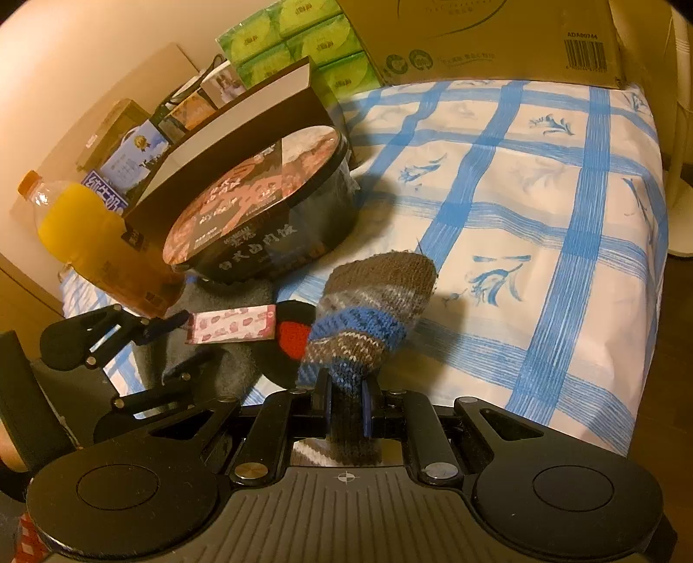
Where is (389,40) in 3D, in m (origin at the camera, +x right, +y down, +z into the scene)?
(0.069, -0.412, 0.391)

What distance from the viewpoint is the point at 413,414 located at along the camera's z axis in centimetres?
8.1

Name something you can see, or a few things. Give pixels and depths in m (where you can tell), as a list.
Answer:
- packet (234, 325): 0.261 m
- round black instant-meal bowl (269, 208): 0.232 m
- blue-checked sheet (541, 208): 0.216 m
- orange drink bottle (82, 234): 0.256 m
- cardboard box (476, 34)
- dark box (243, 126): 0.305 m

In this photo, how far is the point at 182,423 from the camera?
7.5cm

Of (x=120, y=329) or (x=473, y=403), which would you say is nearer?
(x=473, y=403)

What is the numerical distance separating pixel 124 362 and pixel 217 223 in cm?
29.8

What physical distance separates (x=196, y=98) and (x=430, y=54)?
0.600m

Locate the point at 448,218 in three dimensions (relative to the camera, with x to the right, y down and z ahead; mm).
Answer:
(86, -68, 257)

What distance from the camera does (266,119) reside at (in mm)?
302

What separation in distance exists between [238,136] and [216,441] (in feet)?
1.104

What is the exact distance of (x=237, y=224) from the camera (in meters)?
0.240

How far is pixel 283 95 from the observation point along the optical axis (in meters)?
0.483

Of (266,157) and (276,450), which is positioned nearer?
(276,450)

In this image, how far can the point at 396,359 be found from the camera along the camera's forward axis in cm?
21.4

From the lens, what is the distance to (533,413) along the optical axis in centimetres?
14.7

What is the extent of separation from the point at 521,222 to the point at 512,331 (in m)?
0.093

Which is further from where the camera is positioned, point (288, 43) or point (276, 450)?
point (288, 43)

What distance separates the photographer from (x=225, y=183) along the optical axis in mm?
309
